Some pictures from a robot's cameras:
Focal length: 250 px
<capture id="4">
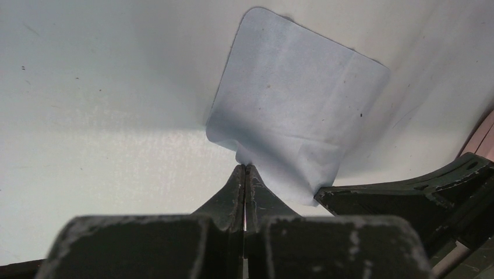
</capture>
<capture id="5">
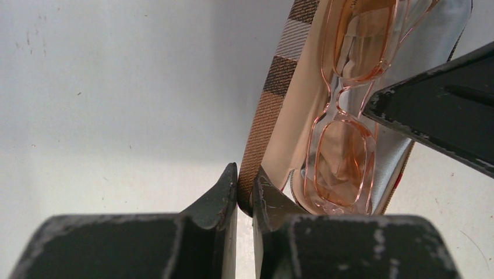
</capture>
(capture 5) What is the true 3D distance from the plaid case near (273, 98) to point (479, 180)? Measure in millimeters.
176 millimeters
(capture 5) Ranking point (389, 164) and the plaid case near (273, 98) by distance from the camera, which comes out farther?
point (389, 164)
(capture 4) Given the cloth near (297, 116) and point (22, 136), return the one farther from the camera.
the cloth near (297, 116)
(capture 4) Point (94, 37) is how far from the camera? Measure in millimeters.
115 millimeters
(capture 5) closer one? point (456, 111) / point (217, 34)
point (456, 111)
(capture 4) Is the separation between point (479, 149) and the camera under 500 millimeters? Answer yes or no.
yes
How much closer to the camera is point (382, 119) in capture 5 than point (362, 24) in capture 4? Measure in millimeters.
51 millimeters
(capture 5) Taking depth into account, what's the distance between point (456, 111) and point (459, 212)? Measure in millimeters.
129 millimeters
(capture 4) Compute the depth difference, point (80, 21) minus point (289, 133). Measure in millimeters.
-83 millimeters
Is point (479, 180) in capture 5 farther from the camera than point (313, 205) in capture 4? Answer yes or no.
no
